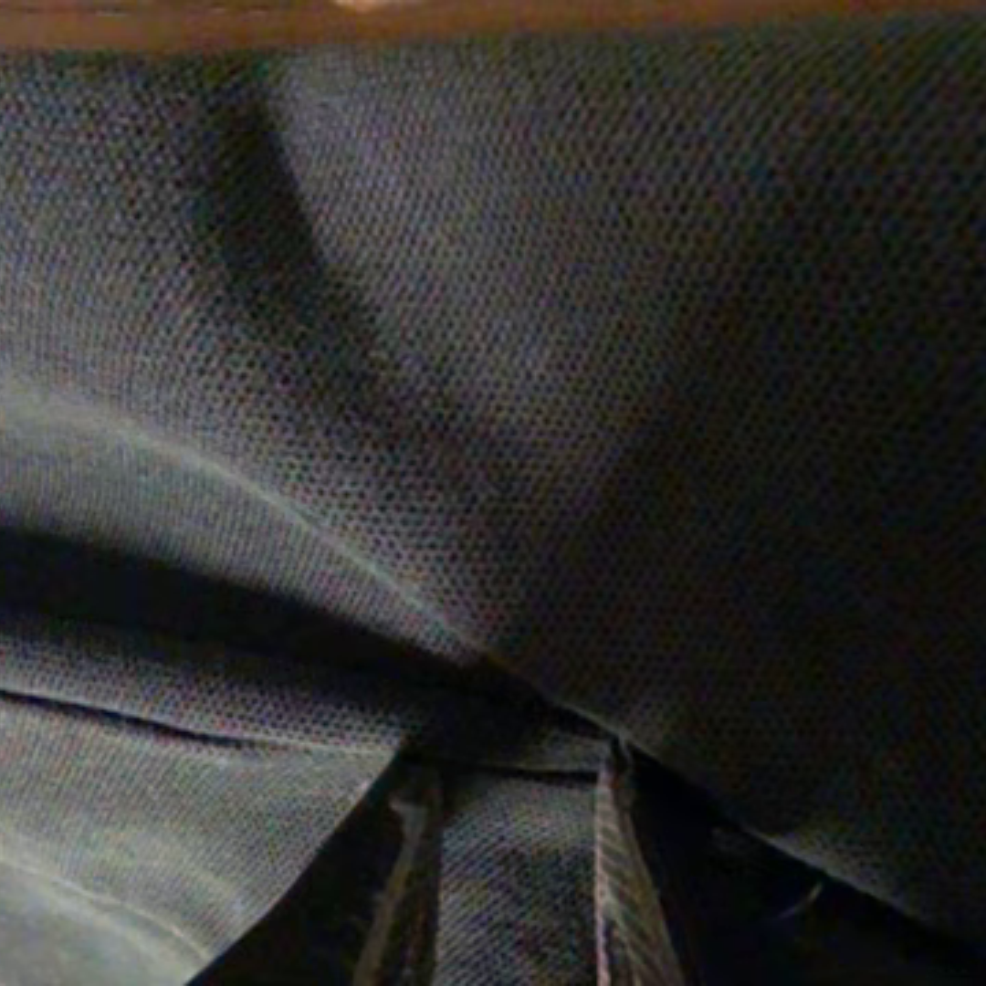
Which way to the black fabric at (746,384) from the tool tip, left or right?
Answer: right
